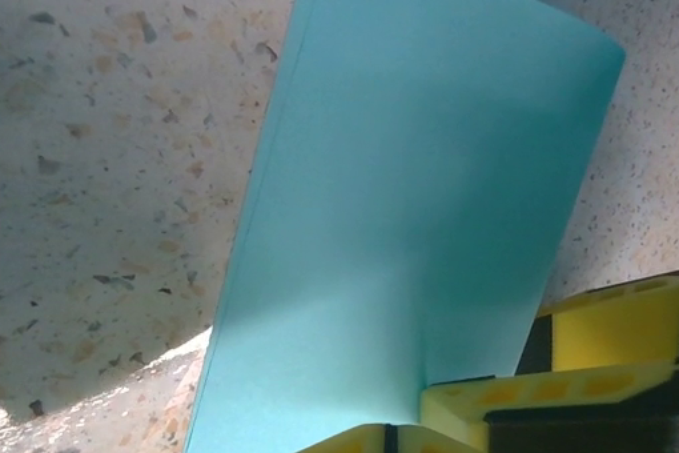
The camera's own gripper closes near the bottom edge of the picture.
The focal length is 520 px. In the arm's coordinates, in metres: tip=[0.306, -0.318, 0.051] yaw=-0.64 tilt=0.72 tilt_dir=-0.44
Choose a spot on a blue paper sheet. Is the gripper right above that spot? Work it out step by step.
Blue paper sheet: pixel (440, 101)
Where the gripper would land: (285, 365)
Gap right in the picture ≈ 0.046 m
Gap up in the picture ≈ 0.058 m
Picture right, in the arm's axes = (cos(yaw), sin(yaw)) = (cos(-0.64), sin(-0.64)) = (0.802, -0.597)
Picture up, in the arm's axes = (-sin(yaw), cos(yaw)) = (0.597, 0.802)
Move = gap right × picture right + gap up × picture up = 0.046 × (0.802, -0.597) + 0.058 × (0.597, 0.802) = (0.072, 0.019) m
Goal = tip + move = (0.306, -0.318) + (0.072, 0.019) = (0.378, -0.299) m
Length of the move = √(0.072² + 0.019²) = 0.074 m
Lined up (within 0.02 m)? 0.074 ≥ 0.02, so no
